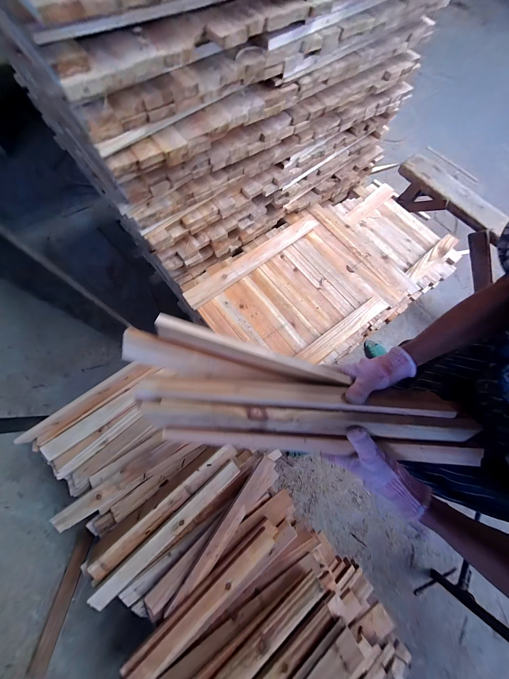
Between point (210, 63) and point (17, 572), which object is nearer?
point (210, 63)

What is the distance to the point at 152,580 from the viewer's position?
0.640 meters

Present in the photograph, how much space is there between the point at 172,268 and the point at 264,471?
2.332 ft

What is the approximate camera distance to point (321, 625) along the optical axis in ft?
1.820

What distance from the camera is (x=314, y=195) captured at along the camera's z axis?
2.676ft

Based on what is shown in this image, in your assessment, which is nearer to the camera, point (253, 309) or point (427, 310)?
point (253, 309)

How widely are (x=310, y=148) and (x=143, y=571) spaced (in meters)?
1.345

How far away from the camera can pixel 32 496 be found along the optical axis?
35.12 inches

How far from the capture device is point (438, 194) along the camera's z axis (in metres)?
1.023

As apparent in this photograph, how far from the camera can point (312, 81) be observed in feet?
1.705

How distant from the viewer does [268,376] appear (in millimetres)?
396

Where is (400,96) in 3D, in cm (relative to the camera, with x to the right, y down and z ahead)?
(46.8, -77.8, 70.6)

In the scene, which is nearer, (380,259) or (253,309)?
(253,309)

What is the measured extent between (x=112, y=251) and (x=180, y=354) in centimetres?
120.4

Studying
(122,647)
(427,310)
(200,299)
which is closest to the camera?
(200,299)

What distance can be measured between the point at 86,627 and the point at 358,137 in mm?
1987

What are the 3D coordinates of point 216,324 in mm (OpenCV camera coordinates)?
(-121, -48, 694)

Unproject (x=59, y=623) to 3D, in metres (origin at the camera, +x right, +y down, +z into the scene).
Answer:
(-0.698, 1.015, 0.789)

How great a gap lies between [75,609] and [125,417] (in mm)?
765

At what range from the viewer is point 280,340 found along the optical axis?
68.0 centimetres

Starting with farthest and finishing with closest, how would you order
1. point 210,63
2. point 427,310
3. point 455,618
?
point 427,310 → point 455,618 → point 210,63

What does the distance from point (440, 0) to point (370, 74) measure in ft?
0.659

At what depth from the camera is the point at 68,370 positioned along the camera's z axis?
3.430 ft
